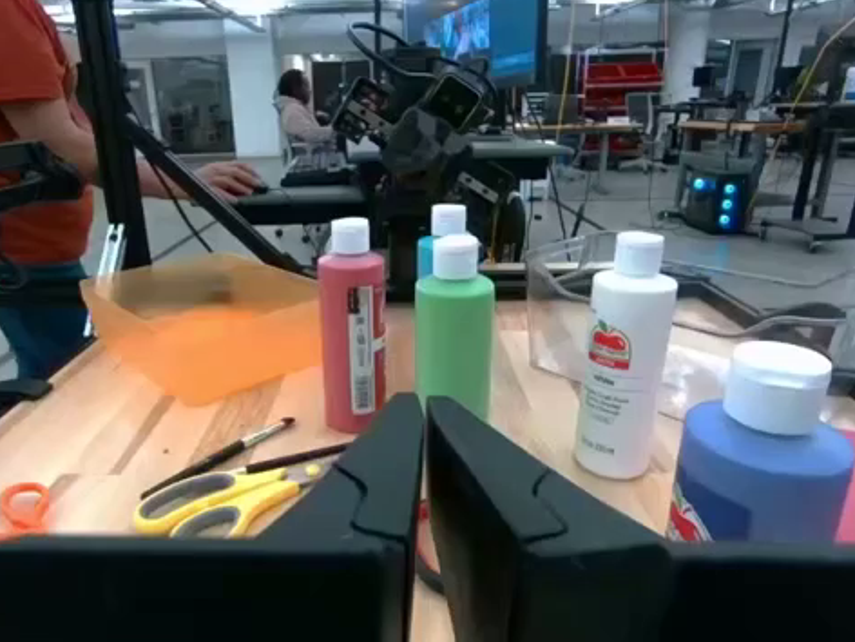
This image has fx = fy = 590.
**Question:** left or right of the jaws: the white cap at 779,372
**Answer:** right

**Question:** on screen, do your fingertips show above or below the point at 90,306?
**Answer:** below

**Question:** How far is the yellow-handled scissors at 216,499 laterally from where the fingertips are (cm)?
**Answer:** left: 11.0 centimetres

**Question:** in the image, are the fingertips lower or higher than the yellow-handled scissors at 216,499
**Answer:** higher

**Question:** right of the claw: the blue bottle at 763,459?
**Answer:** yes

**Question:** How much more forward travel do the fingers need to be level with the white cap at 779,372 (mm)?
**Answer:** 75 millimetres

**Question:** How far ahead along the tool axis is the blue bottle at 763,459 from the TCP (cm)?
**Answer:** 6.3 centimetres

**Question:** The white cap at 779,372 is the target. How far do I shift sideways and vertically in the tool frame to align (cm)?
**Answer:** right: 12.2 centimetres, then down: 2.7 centimetres

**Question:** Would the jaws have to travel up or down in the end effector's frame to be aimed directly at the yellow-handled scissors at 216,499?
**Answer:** down

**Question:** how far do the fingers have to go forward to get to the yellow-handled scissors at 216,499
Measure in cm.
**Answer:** 21.9 centimetres

